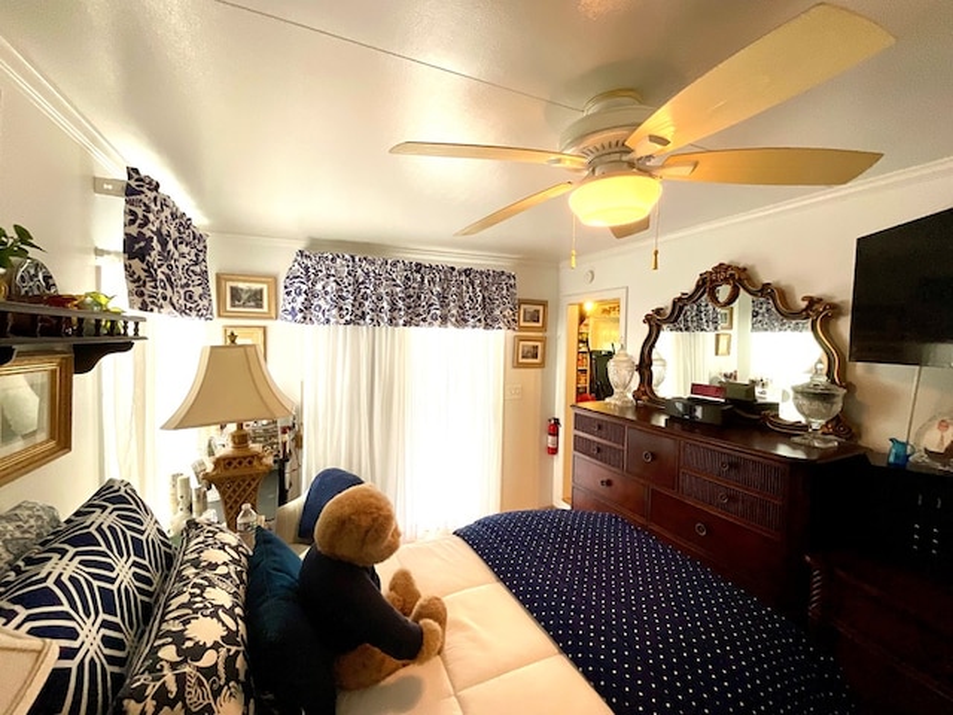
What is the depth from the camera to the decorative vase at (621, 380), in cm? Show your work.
Edge pixels: (621, 348), (621, 405)
Real size across the view ≈ 40.9 cm
Apparent size = 405 - 348 = 57 px
Focal length ≈ 390 px
Distance from the camera = focal length * real size / apparent size = 390 * 40.9 / 57 = 279.8 cm
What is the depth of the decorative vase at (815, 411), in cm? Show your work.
Edge pixels: (817, 364), (807, 445)
Real size across the view ≈ 37.4 cm
Apparent size = sqrt((817 - 807)^2 + (445 - 364)^2) = 82 px
Distance from the camera = focal length * real size / apparent size = 390 * 37.4 / 82 = 177.9 cm
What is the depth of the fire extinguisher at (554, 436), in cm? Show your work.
Edge pixels: (554, 417), (552, 455)
Real size across the view ≈ 36.5 cm
Apparent size = sqrt((554 - 552)^2 + (455 - 417)^2) = 38 px
Distance from the camera = focal length * real size / apparent size = 390 * 36.5 / 38 = 374.6 cm
